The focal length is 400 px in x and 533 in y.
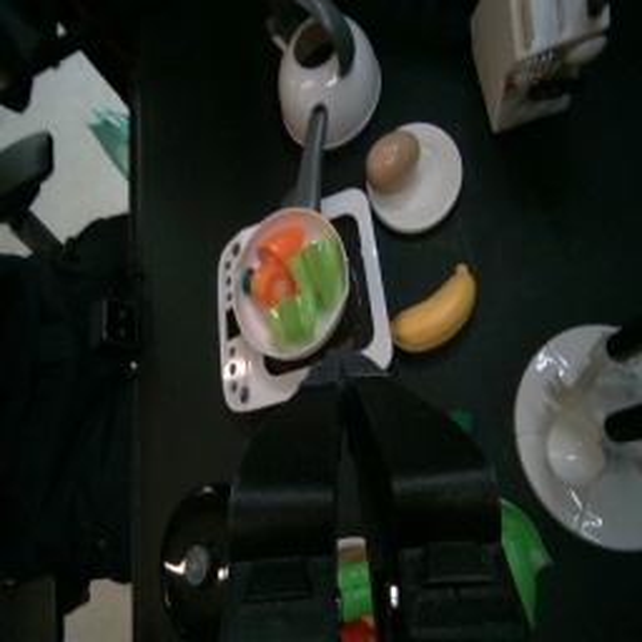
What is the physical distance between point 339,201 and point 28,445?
51.0 centimetres

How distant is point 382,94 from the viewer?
483 millimetres

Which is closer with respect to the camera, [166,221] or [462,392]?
[462,392]

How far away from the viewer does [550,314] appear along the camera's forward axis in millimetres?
366

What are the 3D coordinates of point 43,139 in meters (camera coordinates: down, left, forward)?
(-0.244, 0.506, 0.706)

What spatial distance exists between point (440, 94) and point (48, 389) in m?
0.618

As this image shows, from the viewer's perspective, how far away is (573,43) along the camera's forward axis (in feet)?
1.086

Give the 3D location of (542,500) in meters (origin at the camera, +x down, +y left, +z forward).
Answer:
(0.113, -0.183, 0.325)

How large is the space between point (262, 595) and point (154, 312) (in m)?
0.479

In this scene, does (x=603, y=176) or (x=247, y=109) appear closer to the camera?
(x=603, y=176)

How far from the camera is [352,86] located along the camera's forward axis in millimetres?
445

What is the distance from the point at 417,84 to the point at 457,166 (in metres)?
0.111

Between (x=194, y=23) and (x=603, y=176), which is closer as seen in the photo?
(x=603, y=176)

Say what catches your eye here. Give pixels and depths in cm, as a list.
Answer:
- pot lid [194,557]: 37.6 cm

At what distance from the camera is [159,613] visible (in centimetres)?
40.4

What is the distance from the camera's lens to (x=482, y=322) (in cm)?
38.0

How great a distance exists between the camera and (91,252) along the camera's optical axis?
0.743m

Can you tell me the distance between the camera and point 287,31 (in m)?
0.494
